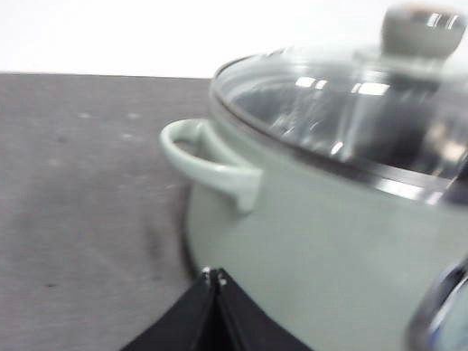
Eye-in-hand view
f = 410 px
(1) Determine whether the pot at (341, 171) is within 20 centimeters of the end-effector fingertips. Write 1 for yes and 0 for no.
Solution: 1
